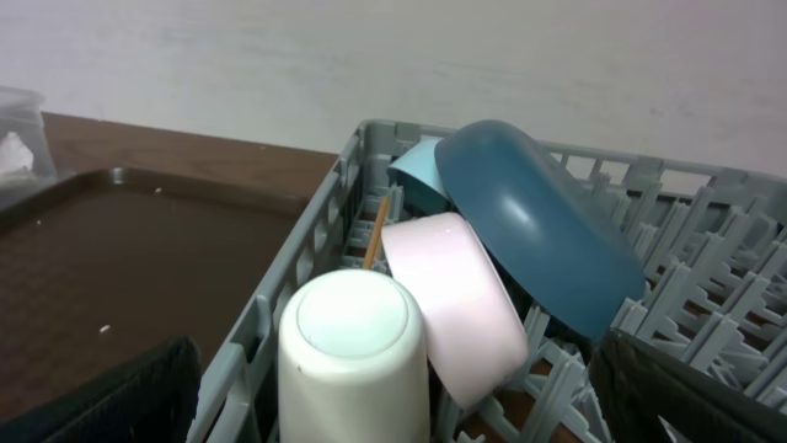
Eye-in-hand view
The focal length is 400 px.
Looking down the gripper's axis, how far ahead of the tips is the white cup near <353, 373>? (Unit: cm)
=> around 3 cm
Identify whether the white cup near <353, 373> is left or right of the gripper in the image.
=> left
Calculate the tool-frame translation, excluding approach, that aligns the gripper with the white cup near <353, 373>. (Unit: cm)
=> left: 1 cm, down: 4 cm
